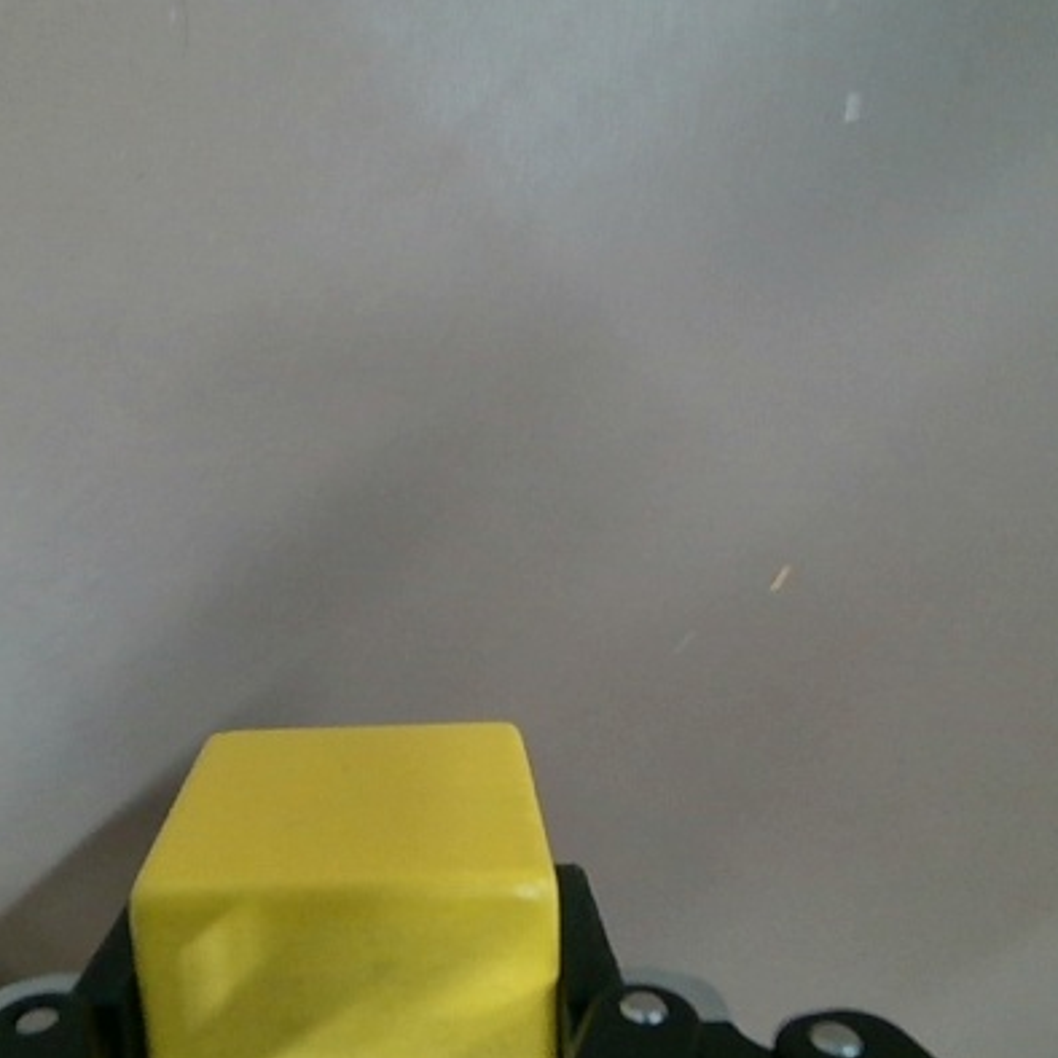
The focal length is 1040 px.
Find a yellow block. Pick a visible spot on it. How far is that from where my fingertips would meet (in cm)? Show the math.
Where the fingertips would meet: pixel (365, 914), depth ≈ 16.4 cm
Yellow block: pixel (347, 906), depth ≈ 12.5 cm
Ahead = object depth - fingertip depth = 12.5 - 16.4 = -3.9 cm
Right of the fingertips ≈ 0.1 cm
Down from the fingertips ≈ -1.5 cm
Total distance = √(ahead² + right² + down²) = √((-3.9)² + 0.1² + (-1.5)²) = 4.2 cm
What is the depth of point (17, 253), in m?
0.377
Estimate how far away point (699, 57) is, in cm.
35.5
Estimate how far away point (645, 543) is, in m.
0.405
